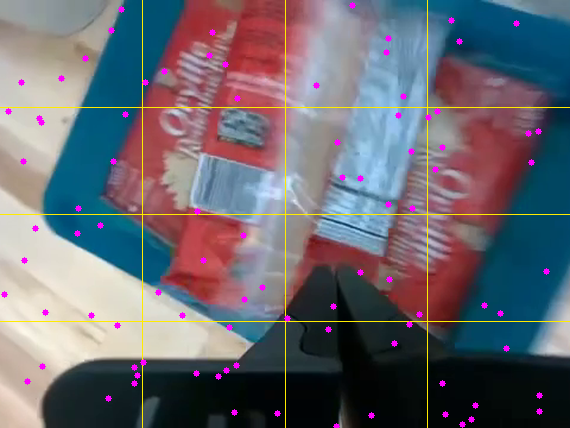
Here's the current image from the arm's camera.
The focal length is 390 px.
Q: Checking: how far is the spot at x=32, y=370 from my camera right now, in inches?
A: 11.7 inches
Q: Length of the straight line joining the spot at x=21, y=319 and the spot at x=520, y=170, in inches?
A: 14.4 inches
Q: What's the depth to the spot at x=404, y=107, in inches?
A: 7.8 inches
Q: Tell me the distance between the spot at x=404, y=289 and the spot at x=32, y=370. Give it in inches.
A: 11.4 inches
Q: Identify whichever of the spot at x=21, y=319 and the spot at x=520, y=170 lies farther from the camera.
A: the spot at x=21, y=319
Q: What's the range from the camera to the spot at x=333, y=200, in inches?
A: 8.0 inches
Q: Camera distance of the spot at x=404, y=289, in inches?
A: 8.0 inches
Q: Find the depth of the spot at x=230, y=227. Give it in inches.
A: 7.8 inches
